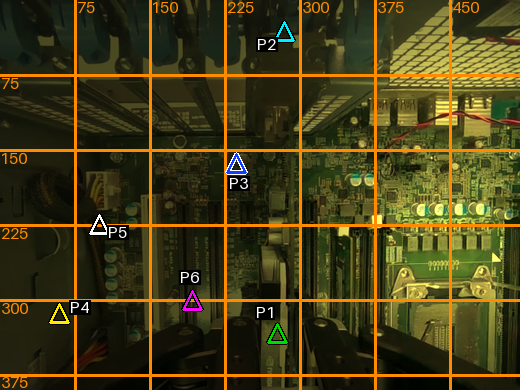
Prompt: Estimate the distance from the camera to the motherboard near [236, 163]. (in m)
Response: 0.213

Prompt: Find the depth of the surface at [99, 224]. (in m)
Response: 0.205

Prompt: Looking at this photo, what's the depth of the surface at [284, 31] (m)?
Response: 0.098

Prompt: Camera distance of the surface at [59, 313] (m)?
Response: 0.173

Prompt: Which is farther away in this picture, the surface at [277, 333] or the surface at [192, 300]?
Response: surface at [192, 300]

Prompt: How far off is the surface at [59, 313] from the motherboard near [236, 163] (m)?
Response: 0.134

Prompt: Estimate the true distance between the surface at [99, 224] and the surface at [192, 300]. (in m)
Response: 0.078

